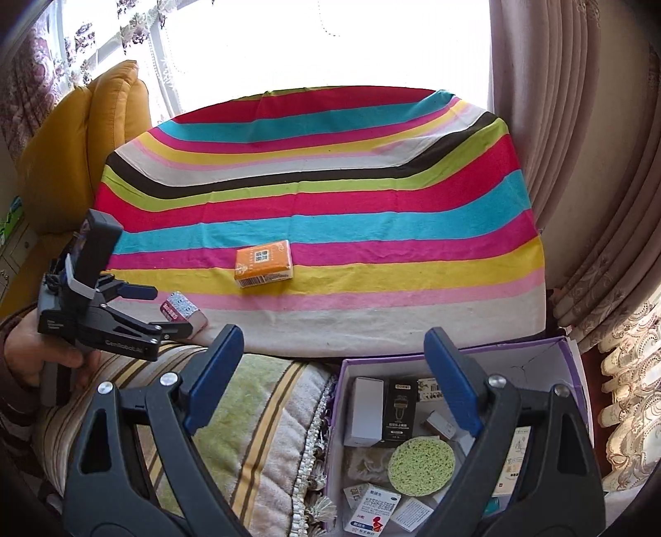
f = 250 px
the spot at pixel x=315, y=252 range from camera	35.6 cm
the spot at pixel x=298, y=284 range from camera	31.9 cm
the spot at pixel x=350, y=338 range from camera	26.7 cm
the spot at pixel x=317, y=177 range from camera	49.5 cm
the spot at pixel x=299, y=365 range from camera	25.4 cm
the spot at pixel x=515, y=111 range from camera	31.0 cm
